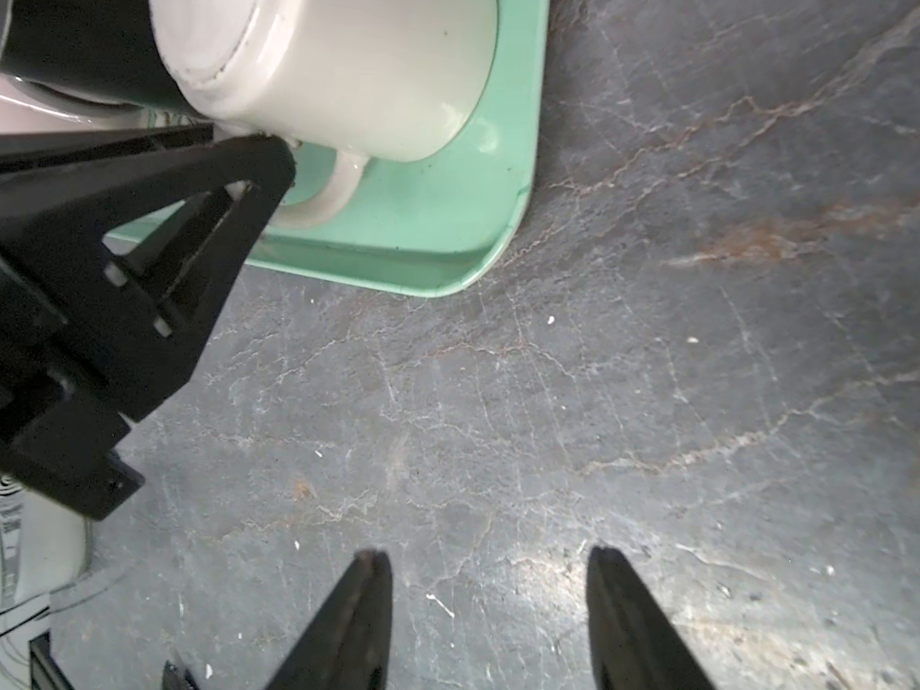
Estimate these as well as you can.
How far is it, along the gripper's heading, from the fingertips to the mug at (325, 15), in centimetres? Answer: Looks like 8.4 cm.
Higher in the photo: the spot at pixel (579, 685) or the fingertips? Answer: The fingertips are higher in the photo.
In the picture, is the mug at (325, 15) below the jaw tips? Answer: No.
